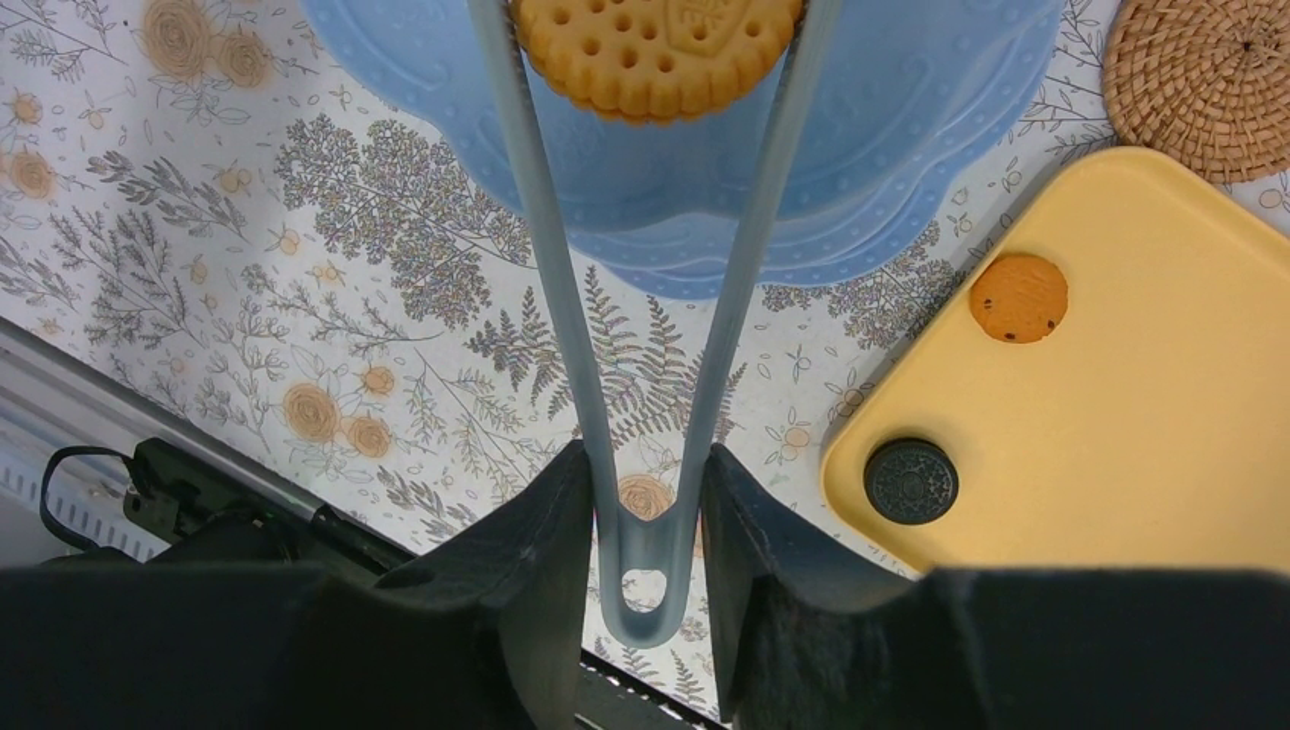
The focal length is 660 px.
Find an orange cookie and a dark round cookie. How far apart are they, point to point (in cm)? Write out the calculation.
Orange cookie: pixel (1019, 298), depth ≈ 30.7 cm
Dark round cookie: pixel (910, 481), depth ≈ 33.5 cm
Gap in the image plane ≈ 9.9 cm
Depth gap = 33.5 - 30.7 = 2.8 cm
Straight-line distance = √(gap in the image plane² + depth gap²) = √(9.9² + 2.8²) = 10.3 cm
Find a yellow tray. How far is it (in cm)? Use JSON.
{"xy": [1156, 411], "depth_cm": 31.5}
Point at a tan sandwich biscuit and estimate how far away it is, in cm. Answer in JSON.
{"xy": [654, 55], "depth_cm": 9.8}
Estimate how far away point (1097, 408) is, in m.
0.320
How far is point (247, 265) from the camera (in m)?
0.388
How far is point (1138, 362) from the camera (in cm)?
31.0
